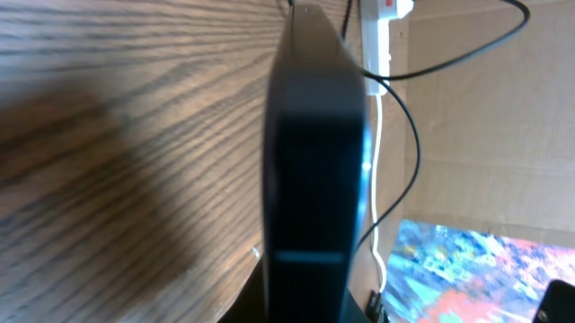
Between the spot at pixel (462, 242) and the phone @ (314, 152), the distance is 101.7 centimeters.
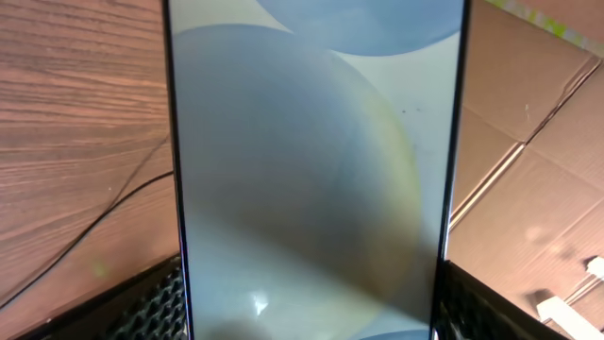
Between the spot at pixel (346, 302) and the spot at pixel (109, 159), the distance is 33.2 centimeters.
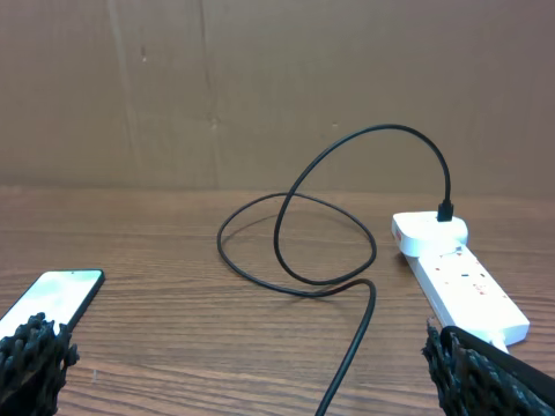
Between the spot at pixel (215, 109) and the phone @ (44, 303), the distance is 36.2 centimeters.
